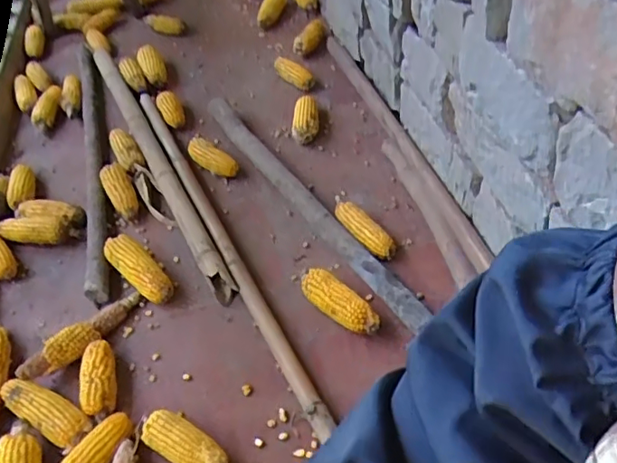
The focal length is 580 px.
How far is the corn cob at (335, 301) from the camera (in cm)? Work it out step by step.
Endpoints: (304, 274), (376, 330)
Actual size ~ 15.2 cm
Size in the image = sqrt((376 - 304)**2 + (330 - 274)**2) = 91 px
Depth = focal length * actual size / size in the image = 580 * 15.2 / 91 = 96.9 cm
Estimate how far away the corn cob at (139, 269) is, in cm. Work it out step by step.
Endpoints: (109, 237), (170, 298)
Actual size ~ 16.4 cm
Size in the image = sqrt((170 - 109)**2 + (298 - 237)**2) = 86 px
Depth = focal length * actual size / size in the image = 580 * 16.4 / 86 = 110.6 cm
